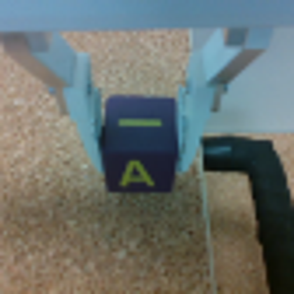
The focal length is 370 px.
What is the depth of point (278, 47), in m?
0.503
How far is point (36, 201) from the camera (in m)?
0.215
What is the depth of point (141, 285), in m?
0.180
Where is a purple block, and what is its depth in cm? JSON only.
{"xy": [141, 141], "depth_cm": 18.2}
